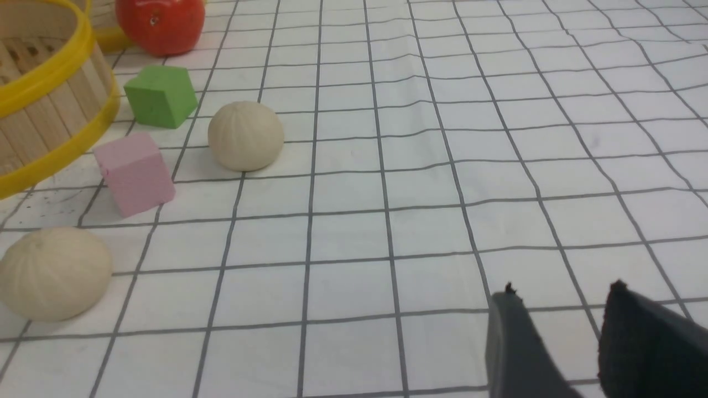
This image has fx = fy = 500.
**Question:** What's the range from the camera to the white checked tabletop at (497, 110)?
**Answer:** 39.1 cm

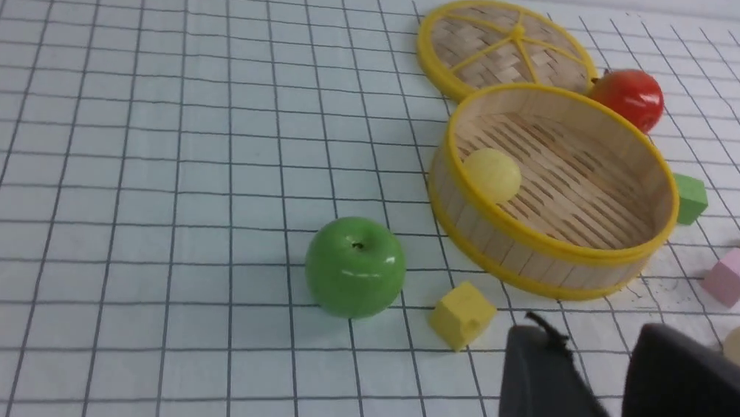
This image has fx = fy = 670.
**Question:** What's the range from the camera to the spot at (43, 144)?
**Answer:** 59.4 cm

